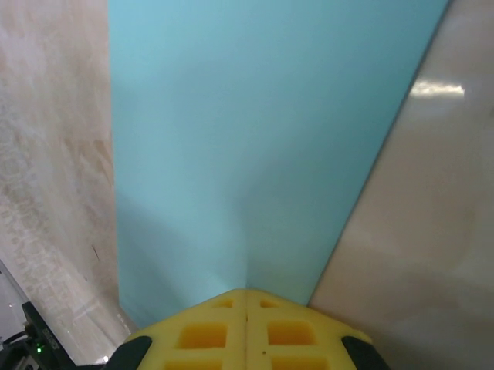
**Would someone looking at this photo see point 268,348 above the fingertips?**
no

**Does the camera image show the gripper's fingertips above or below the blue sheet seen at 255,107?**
below

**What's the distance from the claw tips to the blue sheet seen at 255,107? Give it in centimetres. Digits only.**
5.9

